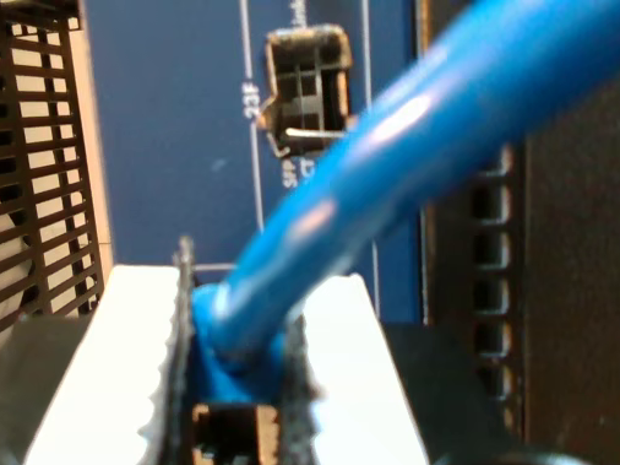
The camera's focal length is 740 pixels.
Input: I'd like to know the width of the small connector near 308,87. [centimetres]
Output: about 1.0cm
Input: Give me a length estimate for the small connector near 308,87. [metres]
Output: about 0.016m
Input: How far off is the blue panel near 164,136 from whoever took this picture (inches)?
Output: about 4.0in
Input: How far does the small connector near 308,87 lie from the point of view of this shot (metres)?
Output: about 0.099m
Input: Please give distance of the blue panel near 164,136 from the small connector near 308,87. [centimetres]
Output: about 2.1cm
